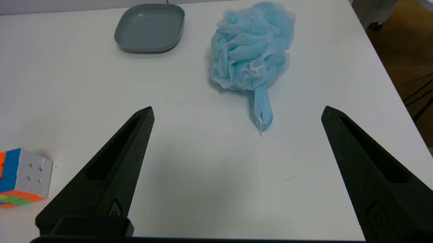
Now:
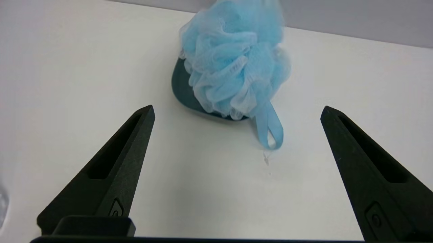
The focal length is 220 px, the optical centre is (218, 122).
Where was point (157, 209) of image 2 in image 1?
[109, 120]
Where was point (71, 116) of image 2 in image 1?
[33, 79]
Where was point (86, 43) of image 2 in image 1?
[44, 35]
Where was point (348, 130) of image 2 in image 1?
on the gripper
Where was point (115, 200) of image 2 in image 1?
on the gripper
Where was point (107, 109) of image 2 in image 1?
[64, 69]
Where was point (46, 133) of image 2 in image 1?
[11, 94]
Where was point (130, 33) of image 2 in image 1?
[79, 23]
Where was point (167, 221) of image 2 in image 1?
[118, 126]
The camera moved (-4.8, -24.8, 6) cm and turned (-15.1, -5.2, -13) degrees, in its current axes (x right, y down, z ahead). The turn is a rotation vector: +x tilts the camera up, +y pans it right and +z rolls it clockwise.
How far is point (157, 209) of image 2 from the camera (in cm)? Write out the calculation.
Match in image 1: (109, 120)
Lens distortion: small
Corrected for the turn = (109, 120) rotated by (15.1, 5.2, 13) degrees = (138, 39)
Disparity in y = 39 - 209 = -170 px
Pixels from centre = 39 - 122 = -83 px
Depth = (focal length · move down - pixels from centre · move ahead) / disparity = (220 · (-24.8) - (-83) · 6) / (-170) = (-5456 - (-498)) / (-170) = -4958 / (-170) = 29.2 cm
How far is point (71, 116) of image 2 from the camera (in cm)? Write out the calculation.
Match in image 1: (33, 79)
Lens distortion: small
Corrected for the turn = (33, 79) rotated by (15.1, 5.2, 13) degrees = (67, -22)
Disparity in y = -22 - 116 = -138 px
Pixels from centre = -22 - 122 = -144 px
Depth = (focal length · move down - pixels from centre · move ahead) / disparity = (220 · (-24.8) - (-144) · 6) / (-138) = (-5456 - (-864)) / (-138) = -4592 / (-138) = 33.3 cm
